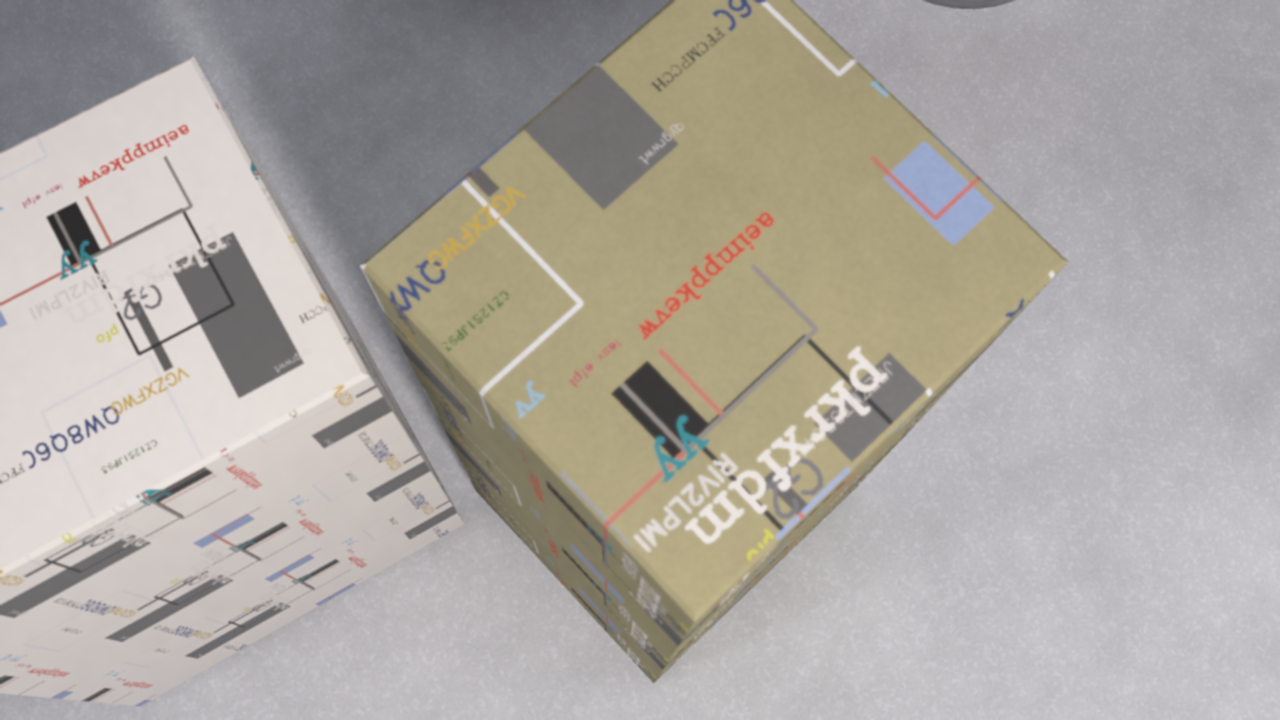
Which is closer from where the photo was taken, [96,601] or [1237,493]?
[96,601]

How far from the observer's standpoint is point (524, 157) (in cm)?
21.9

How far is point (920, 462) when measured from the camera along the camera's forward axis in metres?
0.41

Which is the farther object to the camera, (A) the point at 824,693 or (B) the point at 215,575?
(A) the point at 824,693

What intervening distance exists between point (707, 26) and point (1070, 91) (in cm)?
24.1

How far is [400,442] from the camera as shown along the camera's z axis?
0.947ft

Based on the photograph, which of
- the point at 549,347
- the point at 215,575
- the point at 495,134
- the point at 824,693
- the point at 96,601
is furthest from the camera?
the point at 495,134

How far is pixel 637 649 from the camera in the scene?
342mm

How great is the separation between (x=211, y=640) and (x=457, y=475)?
7.8cm

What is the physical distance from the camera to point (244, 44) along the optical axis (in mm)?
433

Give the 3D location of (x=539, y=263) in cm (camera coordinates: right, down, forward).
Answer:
(-1.4, -1.4, 21.5)

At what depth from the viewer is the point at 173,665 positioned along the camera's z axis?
1.188ft

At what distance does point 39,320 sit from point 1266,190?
1.098 ft

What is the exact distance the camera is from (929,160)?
220mm

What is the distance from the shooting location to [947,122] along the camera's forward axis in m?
0.43

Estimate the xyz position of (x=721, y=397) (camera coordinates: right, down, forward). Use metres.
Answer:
(0.011, 0.005, 0.210)

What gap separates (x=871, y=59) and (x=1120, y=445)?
13.0cm
